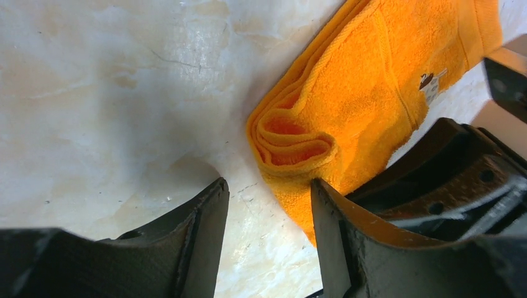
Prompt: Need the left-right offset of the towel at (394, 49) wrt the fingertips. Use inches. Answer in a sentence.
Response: The side-to-side move that centers the gripper on the towel at (394, 49) is 3.1 inches to the right.

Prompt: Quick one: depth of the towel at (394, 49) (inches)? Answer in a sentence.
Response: The z-distance from the camera to the towel at (394, 49) is 6.5 inches.

